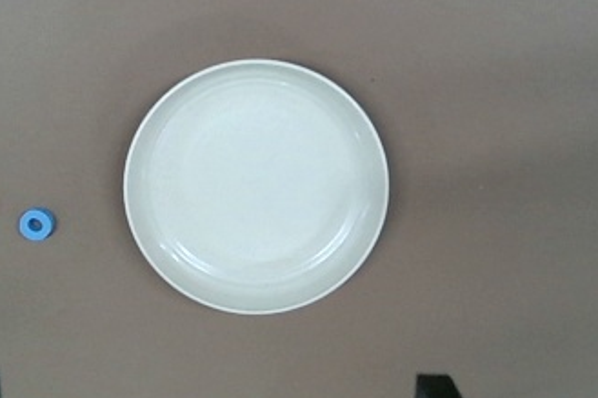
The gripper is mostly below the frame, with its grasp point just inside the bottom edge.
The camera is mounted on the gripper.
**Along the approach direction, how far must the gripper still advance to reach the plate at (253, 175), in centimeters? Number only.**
38.2

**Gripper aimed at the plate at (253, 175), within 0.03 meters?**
Yep.

